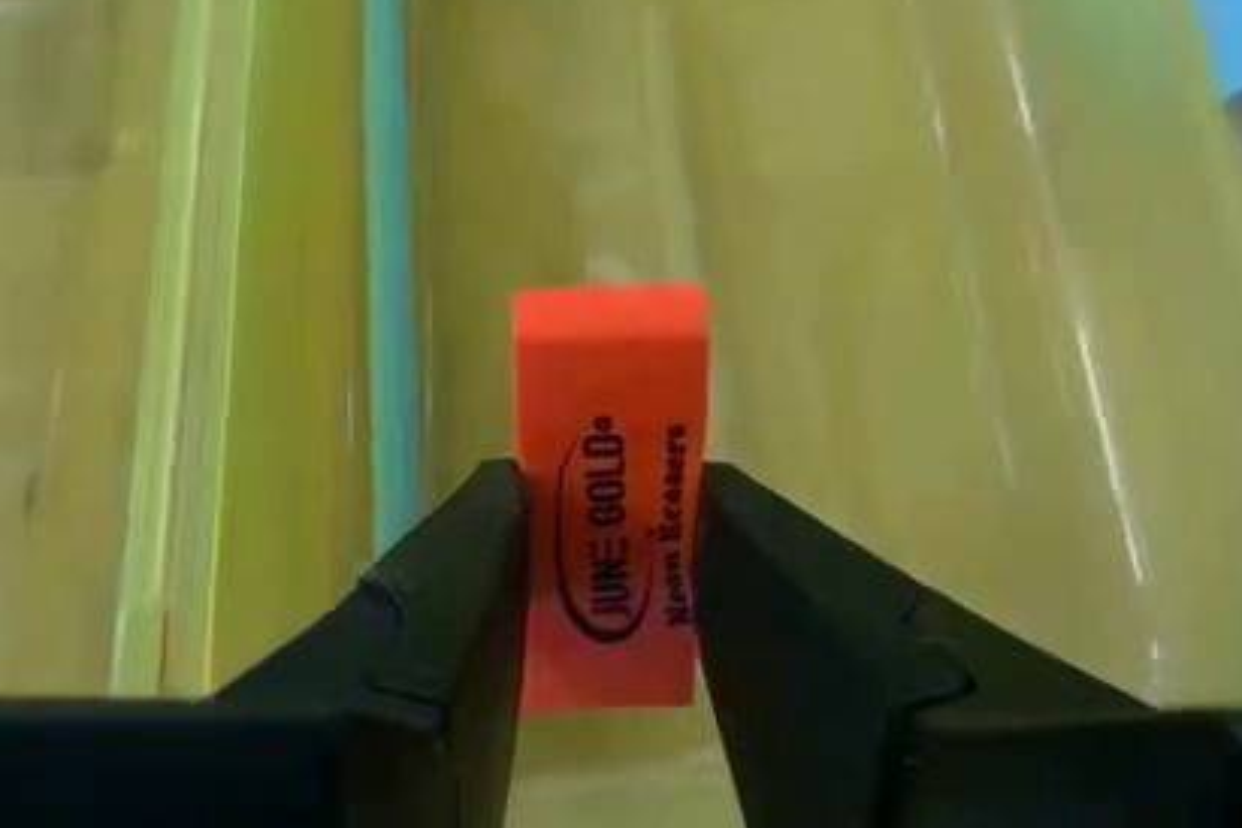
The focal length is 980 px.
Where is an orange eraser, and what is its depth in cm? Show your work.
Position in the image: (611, 491)
Endpoints: (611, 288), (611, 708)
Size in pixels = 708 - 288 = 420 px
True size ≈ 4.5 cm
Distance from the camera = focal length * true size / size in pixels = 980 * 4.5 / 420 = 10.5 cm
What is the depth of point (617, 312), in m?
0.09
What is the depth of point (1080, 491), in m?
0.16
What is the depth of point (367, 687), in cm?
6.0
